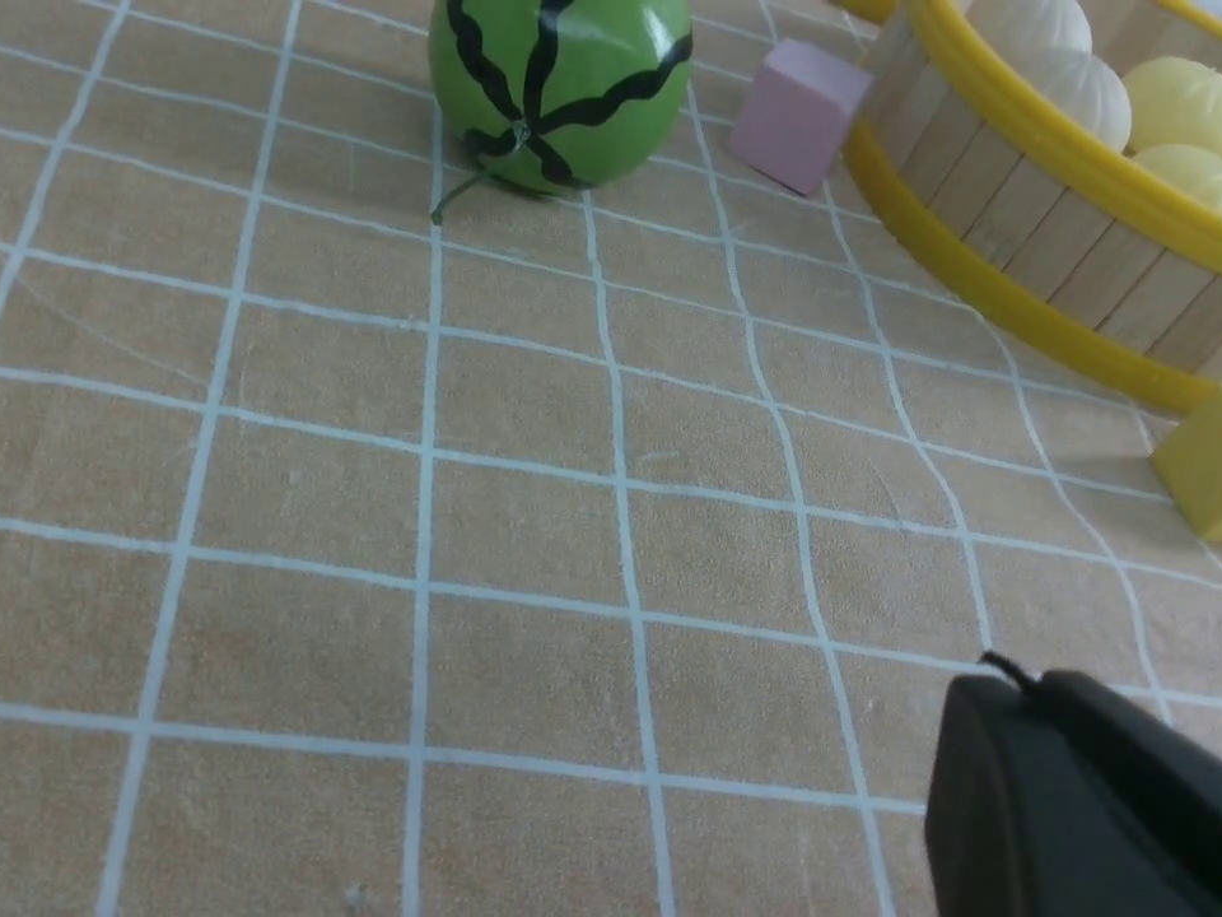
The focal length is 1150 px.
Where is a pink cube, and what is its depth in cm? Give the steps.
Position in the image: (805, 93)
Endpoints: (766, 175), (827, 53)
Apparent size = √((827 - 766)² + (175 - 53)²) = 136 px
True size ≈ 4.6 cm
Distance from the camera = focal length × true size / apparent size = 1150 × 4.6 / 136 = 38.9 cm
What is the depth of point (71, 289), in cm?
26.0
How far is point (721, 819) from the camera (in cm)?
22.7
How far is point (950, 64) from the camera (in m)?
0.387
